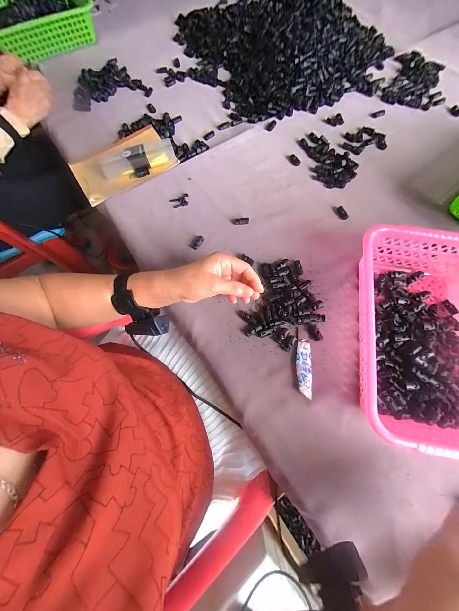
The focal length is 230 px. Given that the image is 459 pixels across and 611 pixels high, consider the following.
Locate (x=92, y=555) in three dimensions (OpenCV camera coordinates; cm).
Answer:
(-9.4, 17.1, 15.6)

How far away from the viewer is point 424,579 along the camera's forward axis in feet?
0.695

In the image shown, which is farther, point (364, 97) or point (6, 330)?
point (364, 97)

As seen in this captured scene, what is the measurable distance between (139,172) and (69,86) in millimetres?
397

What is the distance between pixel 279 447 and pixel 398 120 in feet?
2.510

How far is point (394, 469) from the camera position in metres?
0.324

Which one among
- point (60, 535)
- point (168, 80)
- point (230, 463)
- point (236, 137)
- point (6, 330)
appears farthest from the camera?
point (168, 80)

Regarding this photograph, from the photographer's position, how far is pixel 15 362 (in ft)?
0.622

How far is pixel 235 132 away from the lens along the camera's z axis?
555mm

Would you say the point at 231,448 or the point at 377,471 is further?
the point at 231,448

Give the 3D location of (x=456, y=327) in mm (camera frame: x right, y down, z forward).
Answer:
(372, 37, 374)

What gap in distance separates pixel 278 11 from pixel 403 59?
14.31 inches

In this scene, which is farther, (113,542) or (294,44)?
(294,44)

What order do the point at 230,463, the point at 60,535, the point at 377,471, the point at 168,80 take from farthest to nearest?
the point at 168,80 > the point at 230,463 > the point at 377,471 > the point at 60,535

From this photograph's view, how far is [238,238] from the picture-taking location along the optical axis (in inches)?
17.33

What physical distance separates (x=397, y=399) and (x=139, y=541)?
35.1cm

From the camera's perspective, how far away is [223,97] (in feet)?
2.022

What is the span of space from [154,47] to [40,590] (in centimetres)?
121.5

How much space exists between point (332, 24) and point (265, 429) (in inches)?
38.91

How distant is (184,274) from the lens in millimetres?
314

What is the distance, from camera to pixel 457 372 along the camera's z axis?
355mm

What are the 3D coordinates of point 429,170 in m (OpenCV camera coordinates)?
(0.443, -0.299, 0.505)

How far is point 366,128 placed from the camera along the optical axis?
530mm
